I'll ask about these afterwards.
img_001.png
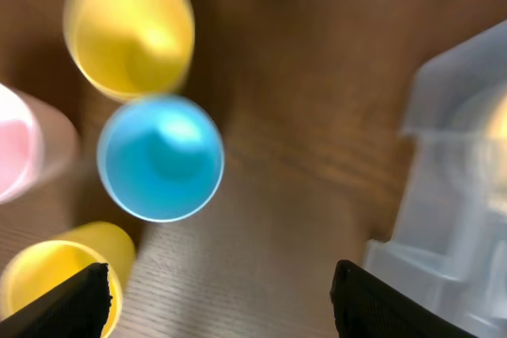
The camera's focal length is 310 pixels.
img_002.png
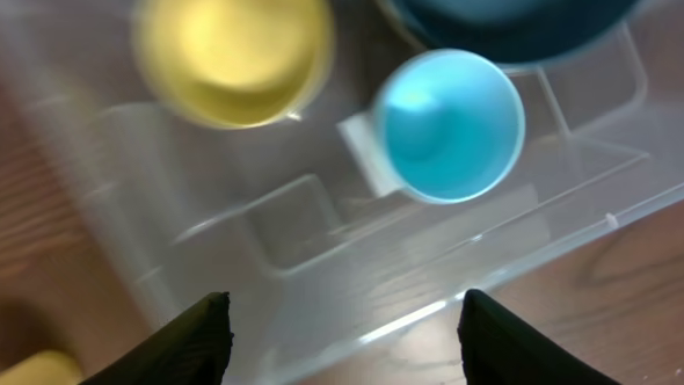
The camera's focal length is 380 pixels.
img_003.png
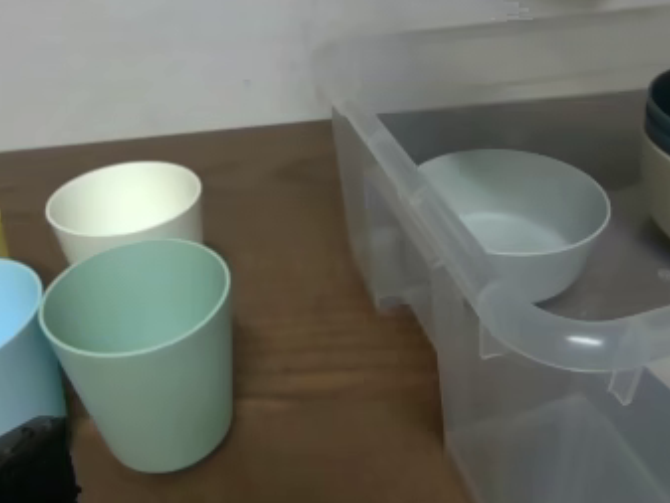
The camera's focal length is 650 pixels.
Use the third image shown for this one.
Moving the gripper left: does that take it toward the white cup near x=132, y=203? Yes
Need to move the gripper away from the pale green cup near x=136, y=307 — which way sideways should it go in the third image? Right
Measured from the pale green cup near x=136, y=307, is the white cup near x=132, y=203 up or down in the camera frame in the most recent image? Up
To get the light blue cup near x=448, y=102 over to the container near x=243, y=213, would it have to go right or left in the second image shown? Left
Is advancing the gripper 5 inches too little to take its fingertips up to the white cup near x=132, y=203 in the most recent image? Yes
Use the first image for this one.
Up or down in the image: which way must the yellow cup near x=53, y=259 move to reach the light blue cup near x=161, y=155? Up
